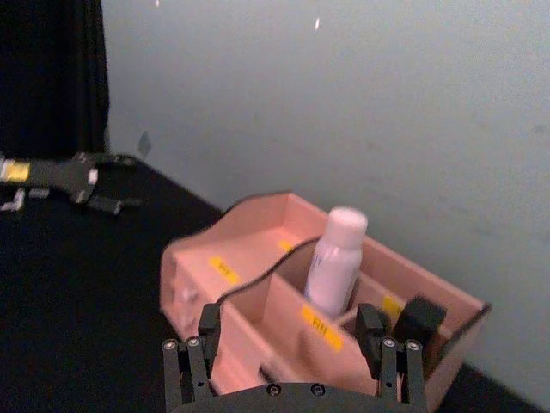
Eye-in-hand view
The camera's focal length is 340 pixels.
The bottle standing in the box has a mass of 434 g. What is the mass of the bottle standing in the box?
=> The bottle has a mass of 434 g.
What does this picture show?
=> It shows a gripper's view of a pink compartment box holding a bottle and other items on a dark surface next to a wall.
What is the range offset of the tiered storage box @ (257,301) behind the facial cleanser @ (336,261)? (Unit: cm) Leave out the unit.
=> 5.4
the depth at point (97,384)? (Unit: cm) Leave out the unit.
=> 31.9
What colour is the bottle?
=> The bottle is white, with a slight pinkish tint.
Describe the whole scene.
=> A storage box with several compartments and yellow labels sits on a dark surface beside a plain, pale wall, with a bottle standing in one compartment and a small dark object in another. Part of a black robotic gripper or similar device is visible on the left. The dark jaws of the camera's own gripper show at the bottom edge.
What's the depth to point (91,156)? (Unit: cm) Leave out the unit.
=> 44.6
